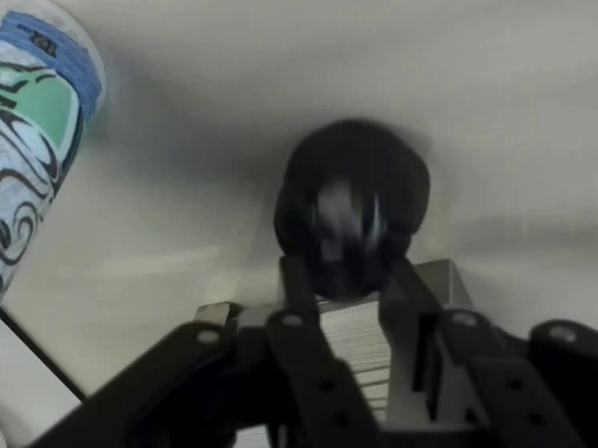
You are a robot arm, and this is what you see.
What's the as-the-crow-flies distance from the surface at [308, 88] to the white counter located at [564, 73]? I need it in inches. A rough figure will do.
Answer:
Roughly 3 in
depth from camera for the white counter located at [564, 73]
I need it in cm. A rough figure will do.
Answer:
Roughly 19 cm
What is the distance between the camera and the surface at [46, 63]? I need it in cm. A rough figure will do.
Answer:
Roughly 18 cm
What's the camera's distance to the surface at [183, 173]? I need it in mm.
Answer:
Roughly 249 mm
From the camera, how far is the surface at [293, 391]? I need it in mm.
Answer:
Roughly 96 mm
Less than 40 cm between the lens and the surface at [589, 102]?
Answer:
Yes
